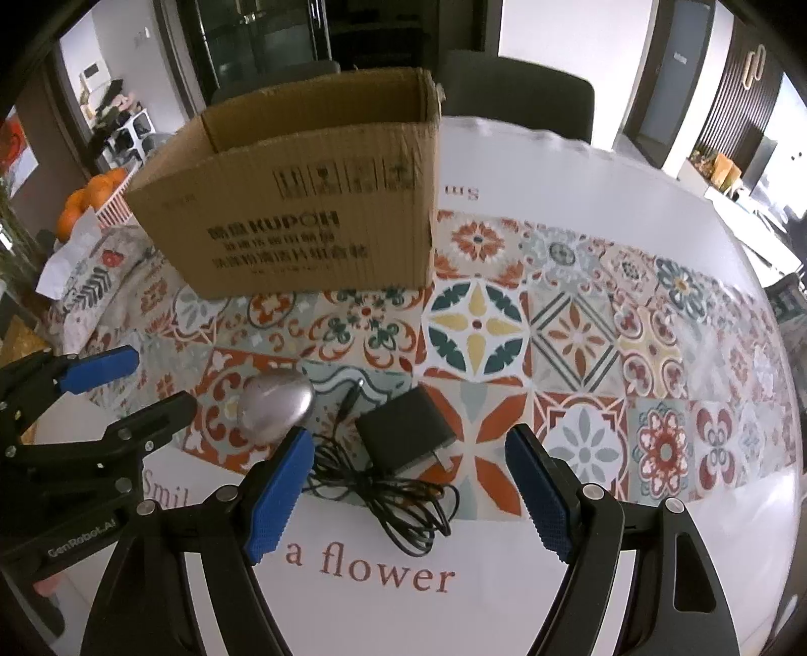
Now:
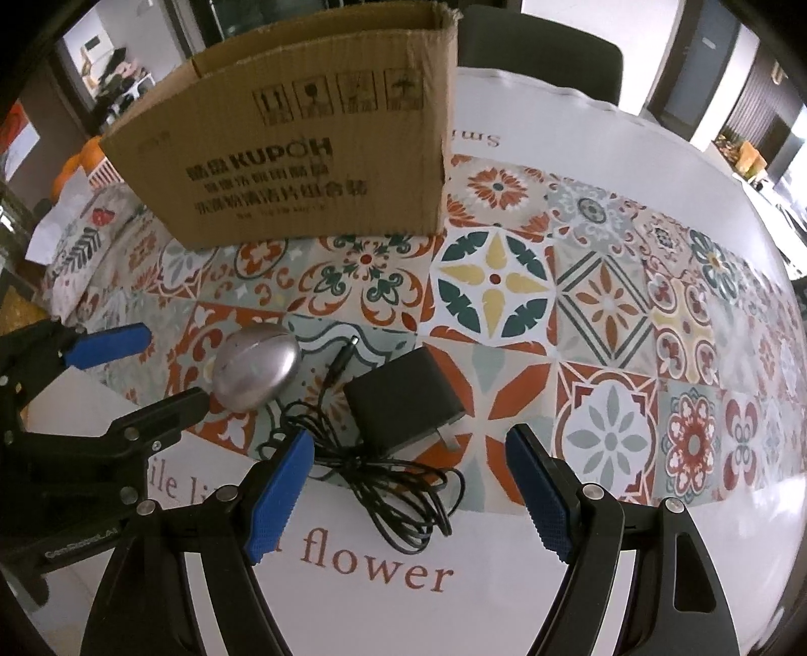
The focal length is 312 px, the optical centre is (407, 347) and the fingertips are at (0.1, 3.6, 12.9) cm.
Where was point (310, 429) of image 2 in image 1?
[327, 456]
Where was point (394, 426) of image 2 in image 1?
[397, 451]
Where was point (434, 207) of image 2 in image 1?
[423, 266]
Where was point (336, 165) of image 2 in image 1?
[341, 233]
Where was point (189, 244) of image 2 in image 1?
[203, 294]
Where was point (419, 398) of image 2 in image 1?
[417, 427]
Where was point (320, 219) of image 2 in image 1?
[325, 276]
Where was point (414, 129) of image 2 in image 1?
[407, 205]
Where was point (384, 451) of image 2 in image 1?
[391, 472]
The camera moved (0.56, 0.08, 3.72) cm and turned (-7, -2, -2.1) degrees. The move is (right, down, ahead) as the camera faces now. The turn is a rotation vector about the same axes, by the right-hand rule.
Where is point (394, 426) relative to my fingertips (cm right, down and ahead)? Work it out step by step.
In image 1: (397, 451)
Lens distortion: too large to triangulate
Depth by eye ≈ 14.8 cm
Right of the camera = (x − centre x) × depth ÷ focal length = (394 − 407) × 14.8 ÷ 312 = -0.6 cm
Down from the camera = (y − centre y) × depth ÷ focal length = (426 − 347) × 14.8 ÷ 312 = 3.7 cm
Offset = (right, down, depth) − fingertips = (-0.6, 3.7, 14.8) − (0.1, 3.6, 12.9) = (-0.7, 0.1, 1.9) cm
Between the fingers? no
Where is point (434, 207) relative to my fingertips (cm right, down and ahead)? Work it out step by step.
In image 1: (423, 266)
Lens distortion: too large to triangulate
Depth by eye ≈ 18.4 cm
Right of the camera ≈ 1.7 cm
Down from the camera ≈ -8.9 cm
Offset = (right, down, depth) − fingertips = (1.7, -8.9, 18.4) − (0.1, 3.6, 12.9) = (1.6, -12.5, 5.5) cm
Between the fingers? no
